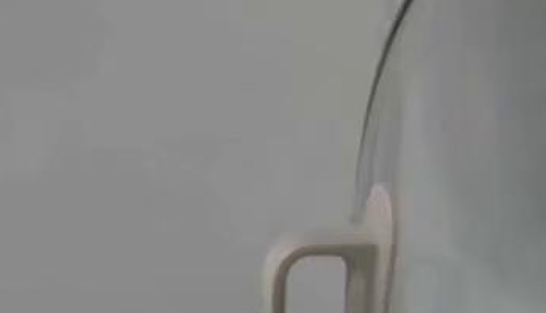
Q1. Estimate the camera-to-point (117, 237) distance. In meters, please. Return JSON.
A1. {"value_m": 0.517}

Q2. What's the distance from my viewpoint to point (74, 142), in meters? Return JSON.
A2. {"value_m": 0.500}

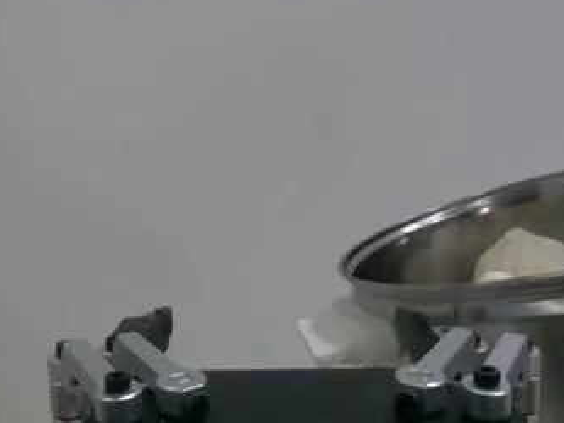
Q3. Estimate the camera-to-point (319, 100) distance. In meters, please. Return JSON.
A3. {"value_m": 0.652}

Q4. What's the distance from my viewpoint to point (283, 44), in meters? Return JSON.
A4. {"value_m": 0.643}

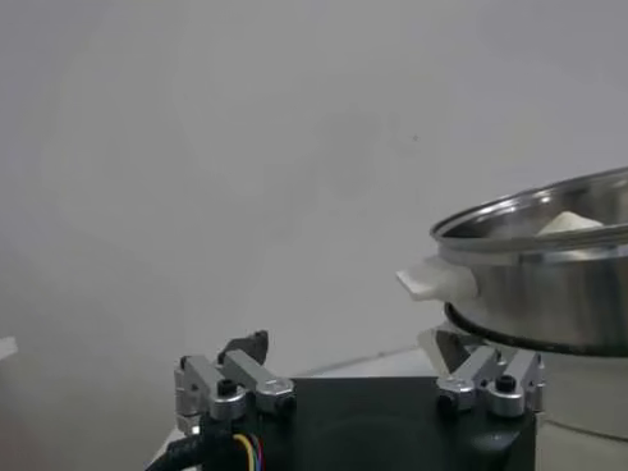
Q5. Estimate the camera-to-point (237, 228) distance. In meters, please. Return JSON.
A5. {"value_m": 0.670}

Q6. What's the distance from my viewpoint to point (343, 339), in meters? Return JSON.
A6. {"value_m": 0.686}

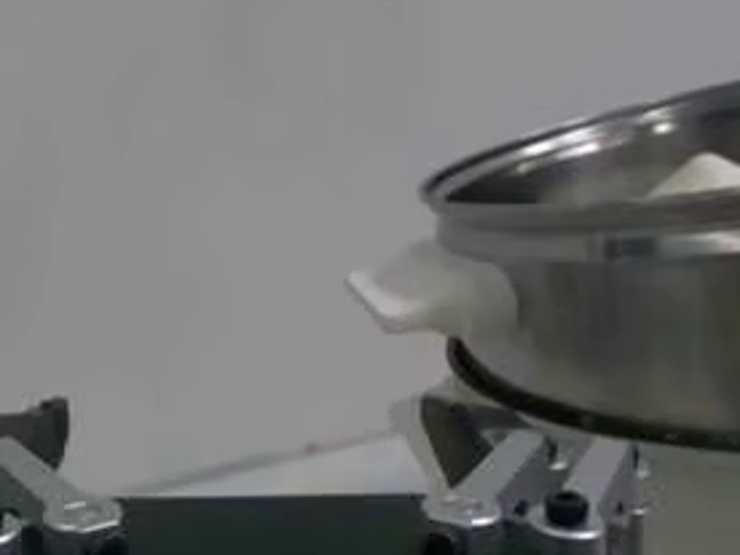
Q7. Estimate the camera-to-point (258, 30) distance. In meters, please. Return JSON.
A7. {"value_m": 0.632}

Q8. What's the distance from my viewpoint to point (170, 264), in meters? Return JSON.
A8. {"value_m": 0.658}

